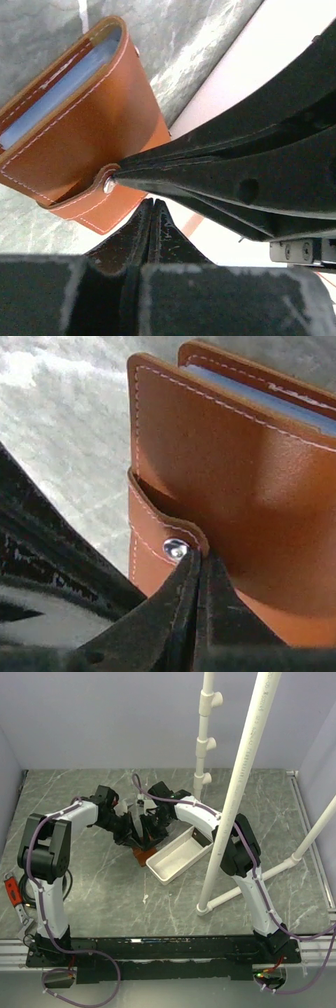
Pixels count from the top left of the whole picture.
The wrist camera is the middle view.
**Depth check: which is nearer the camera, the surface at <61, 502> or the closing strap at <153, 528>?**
closing strap at <153, 528>

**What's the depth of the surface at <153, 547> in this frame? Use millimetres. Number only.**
159

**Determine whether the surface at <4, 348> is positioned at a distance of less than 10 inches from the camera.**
yes

